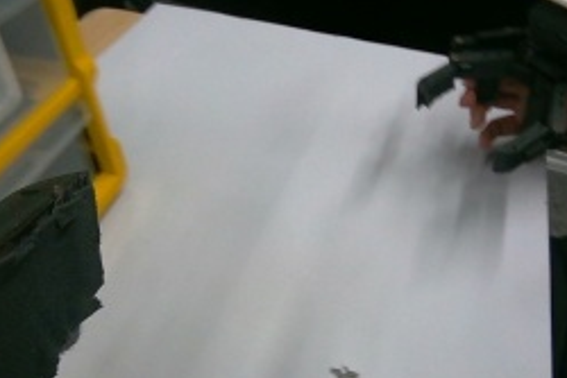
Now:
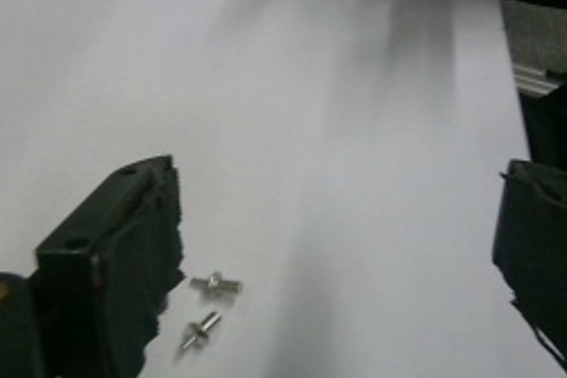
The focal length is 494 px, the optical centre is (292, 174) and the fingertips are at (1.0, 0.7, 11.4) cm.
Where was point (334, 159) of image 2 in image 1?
[416, 299]
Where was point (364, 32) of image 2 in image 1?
[441, 204]
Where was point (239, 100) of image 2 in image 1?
[359, 255]
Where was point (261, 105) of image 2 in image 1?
[372, 258]
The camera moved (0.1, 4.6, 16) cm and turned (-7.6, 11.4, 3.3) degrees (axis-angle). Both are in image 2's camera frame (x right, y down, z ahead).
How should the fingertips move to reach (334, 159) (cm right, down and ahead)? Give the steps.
Same point in image 1: (416, 299)
Lens distortion: small
With the camera's turn undone = (416, 299) rotated by (7.6, -11.4, -3.3) degrees = (318, 224)
Disparity in y = 224 − 159 = 65 px
Pixels from centre = 224 − 174 = 50 px
Depth = (focal length × move down − pixels from centre × move ahead) ÷ disparity = (494 × 4.6 − 50 × 16) ÷ 65 = (2272.4 − 800) ÷ 65 = 1472.4 ÷ 65 = 22.7 cm
Right of the camera = (x − centre x) × depth ÷ focal length = (334 − 292) × 22.7 ÷ 494 = 1.9 cm
Down from the camera = (y − centre y) × depth ÷ focal length = (159 − 174) × 22.7 ÷ 494 = -0.7 cm
From the fingertips = (right, down, depth) − fingertips = (1.9, -0.7, 22.7) − (1.0, 0.7, 11.4) = (0.9, -1.4, 11.3) cm
Would closing now pinch that exact spot? no
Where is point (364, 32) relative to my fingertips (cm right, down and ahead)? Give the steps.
Same point in image 1: (441, 204)
Lens distortion: small
With the camera's turn undone = (441, 204) rotated by (7.6, -11.4, -3.3) degrees = (338, 133)
Disparity in y = 133 − 32 = 101 px
Pixels from centre = 133 − 174 = -41 px
Depth = (focal length × move down − pixels from centre × move ahead) ÷ disparity = (494 × 4.6 − (-41) × 16) ÷ 101 = (2272.4 − (-656)) ÷ 101 = 2928.4 ÷ 101 = 29.0 cm
Right of the camera = (x − centre x) × depth ÷ focal length = (364 − 292) × 29.0 ÷ 494 = 4.2 cm
Down from the camera = (y − centre y) × depth ÷ focal length = (32 − 174) × 29.0 ÷ 494 = -8.3 cm
From the fingertips = (right, down, depth) − fingertips = (4.2, -8.3, 29.0) − (1.0, 0.7, 11.4) = (3.2, -9.0, 17.6) cm
Would closing now pinch that exact spot? no
